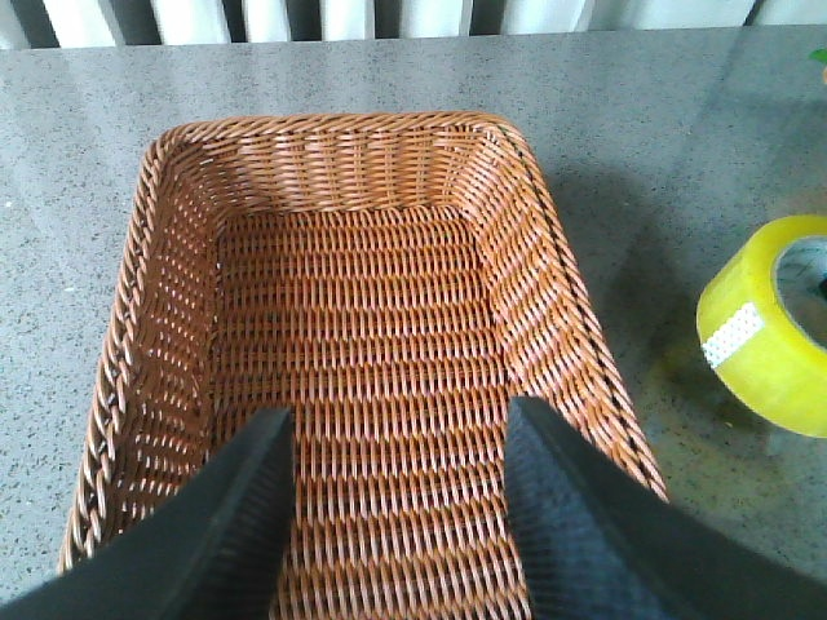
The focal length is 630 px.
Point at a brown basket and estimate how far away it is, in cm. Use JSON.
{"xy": [368, 274], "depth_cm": 41.4}
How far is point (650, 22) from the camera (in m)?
0.660
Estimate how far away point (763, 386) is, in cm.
32.8
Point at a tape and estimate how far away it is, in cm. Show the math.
Pixel: (763, 310)
Edge pixels: (761, 229), (761, 415)
Apparent span = 415 - 229 = 186 px
Real span ~ 9.8 cm
Distance from the camera = focal length * real span / apparent span = 630 * 9.8 / 186 = 33.2 cm
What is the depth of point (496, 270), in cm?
40.4
